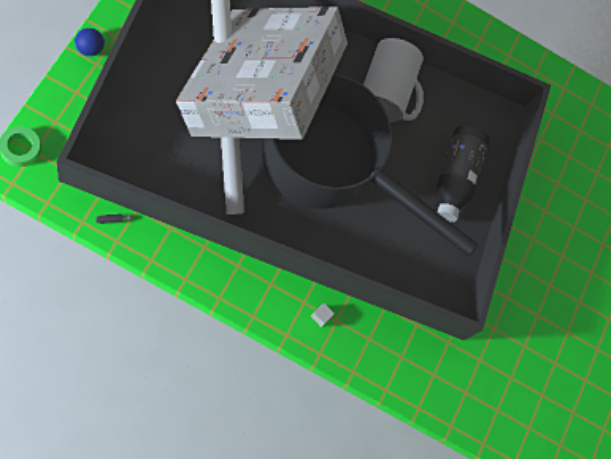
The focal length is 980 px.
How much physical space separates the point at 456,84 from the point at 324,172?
10.43 inches

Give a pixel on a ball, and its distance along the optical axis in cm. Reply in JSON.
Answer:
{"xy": [89, 42], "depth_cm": 135.5}

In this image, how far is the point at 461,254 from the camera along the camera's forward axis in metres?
1.415

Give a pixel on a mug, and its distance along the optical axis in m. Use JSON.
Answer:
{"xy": [395, 78], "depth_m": 1.392}

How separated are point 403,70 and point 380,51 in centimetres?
4.9

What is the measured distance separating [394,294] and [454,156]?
24.1 centimetres

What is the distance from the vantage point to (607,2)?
2.603m

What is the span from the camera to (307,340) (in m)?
1.336

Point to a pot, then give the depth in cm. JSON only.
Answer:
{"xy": [346, 158], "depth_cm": 141.8}

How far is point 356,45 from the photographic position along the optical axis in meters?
1.478

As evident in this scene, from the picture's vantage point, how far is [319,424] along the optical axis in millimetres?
2123

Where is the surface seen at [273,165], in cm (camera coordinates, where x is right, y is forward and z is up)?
(-4.3, 133.9, 8.7)

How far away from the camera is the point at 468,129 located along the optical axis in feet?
4.651

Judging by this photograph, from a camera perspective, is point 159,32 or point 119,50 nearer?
point 119,50

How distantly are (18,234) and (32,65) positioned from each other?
0.393m

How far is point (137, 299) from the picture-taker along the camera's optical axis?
2122mm

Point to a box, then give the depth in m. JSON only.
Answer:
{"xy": [264, 73], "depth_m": 1.241}

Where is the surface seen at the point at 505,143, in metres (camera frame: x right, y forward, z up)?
(0.307, 1.483, 0.132)

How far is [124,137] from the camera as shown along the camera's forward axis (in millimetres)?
1363

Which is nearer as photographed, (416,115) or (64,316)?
(416,115)

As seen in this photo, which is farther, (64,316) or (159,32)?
(64,316)
